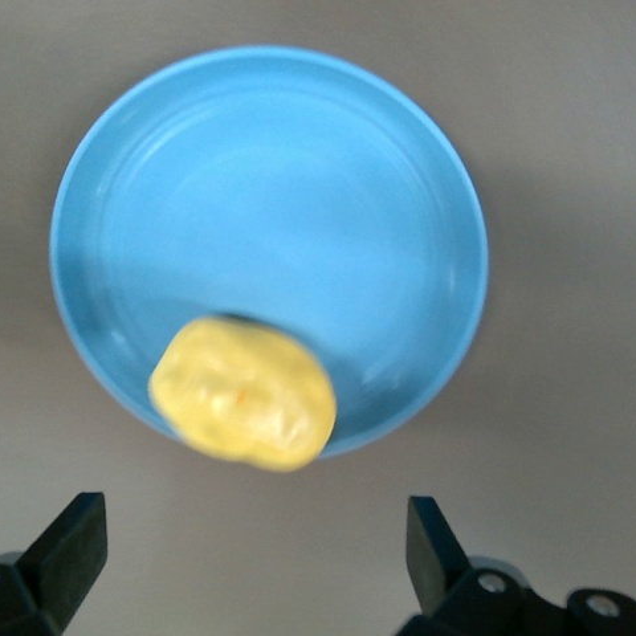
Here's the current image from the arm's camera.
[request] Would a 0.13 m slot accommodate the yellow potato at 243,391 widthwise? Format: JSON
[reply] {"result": true}
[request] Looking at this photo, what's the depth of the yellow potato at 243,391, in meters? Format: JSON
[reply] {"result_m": 0.237}
